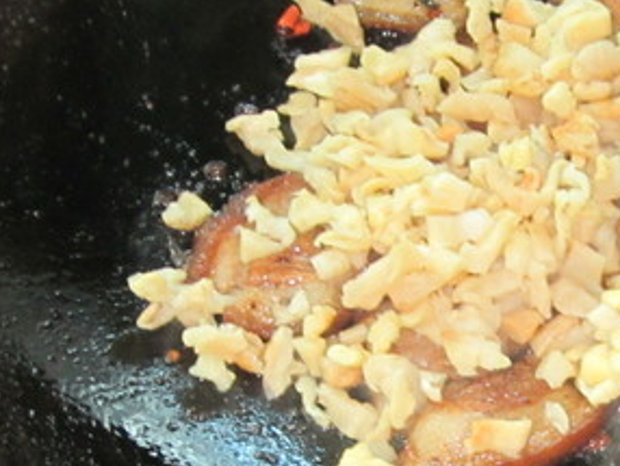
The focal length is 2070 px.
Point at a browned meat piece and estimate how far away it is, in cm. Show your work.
Position in the image: (495, 404)
Opposite edges: (399, 458), (601, 406)
Span in pixels = sqrt((601 - 399)^2 + (458 - 406)^2) = 209 px
Physical span: about 5.0 cm
Distance from the camera = focal length * physical span / span in pixels = 2070 * 5.0 / 209 = 49.5 cm
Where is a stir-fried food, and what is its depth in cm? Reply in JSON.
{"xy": [521, 219], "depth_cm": 50.5}
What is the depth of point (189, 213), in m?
0.523
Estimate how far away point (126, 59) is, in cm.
52.4
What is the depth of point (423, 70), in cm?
53.5
